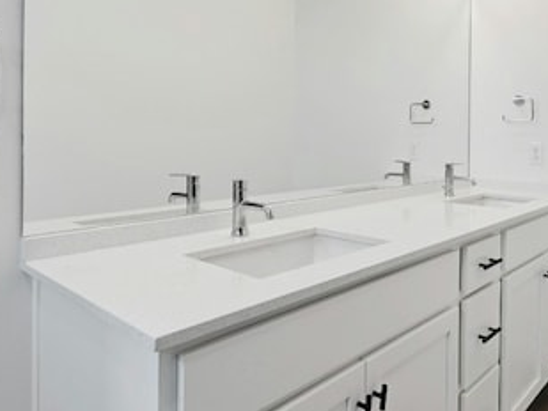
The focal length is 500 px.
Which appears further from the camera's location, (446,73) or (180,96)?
(446,73)

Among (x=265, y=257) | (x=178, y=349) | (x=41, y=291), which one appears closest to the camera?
(x=178, y=349)

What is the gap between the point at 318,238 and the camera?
1.51 m

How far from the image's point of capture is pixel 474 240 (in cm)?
140

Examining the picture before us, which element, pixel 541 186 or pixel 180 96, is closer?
pixel 180 96

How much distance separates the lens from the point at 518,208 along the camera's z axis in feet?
5.88

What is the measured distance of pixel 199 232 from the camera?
55.4 inches

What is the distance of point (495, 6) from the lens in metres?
2.33

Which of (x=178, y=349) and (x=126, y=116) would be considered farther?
(x=126, y=116)

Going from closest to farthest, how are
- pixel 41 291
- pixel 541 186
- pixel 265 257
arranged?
pixel 41 291 → pixel 265 257 → pixel 541 186

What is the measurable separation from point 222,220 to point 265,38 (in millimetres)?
605

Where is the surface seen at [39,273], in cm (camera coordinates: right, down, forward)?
(-44, 12, 108)

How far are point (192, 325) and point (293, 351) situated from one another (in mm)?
238

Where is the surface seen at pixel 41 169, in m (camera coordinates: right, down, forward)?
(-0.49, -0.09, 1.16)

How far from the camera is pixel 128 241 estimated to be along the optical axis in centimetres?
127

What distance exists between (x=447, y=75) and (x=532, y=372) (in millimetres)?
1374

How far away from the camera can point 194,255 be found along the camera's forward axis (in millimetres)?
1194

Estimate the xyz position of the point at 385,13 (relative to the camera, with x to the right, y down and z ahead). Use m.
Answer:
(0.50, -0.86, 2.10)

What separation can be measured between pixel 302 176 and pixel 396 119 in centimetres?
68

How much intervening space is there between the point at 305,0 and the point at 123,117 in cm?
81

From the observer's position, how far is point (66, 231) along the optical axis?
3.87ft

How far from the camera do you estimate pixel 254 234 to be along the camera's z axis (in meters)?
1.39

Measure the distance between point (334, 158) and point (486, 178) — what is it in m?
1.01
